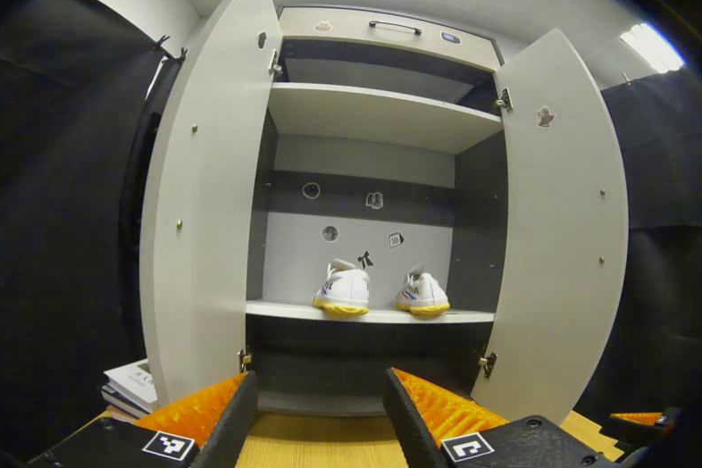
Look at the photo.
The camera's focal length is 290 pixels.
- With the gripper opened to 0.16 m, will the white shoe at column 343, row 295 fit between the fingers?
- yep
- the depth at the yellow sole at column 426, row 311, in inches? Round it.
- 16 in
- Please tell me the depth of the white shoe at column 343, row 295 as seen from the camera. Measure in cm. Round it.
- 37 cm
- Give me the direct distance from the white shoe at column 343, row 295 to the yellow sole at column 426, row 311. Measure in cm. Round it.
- 13 cm
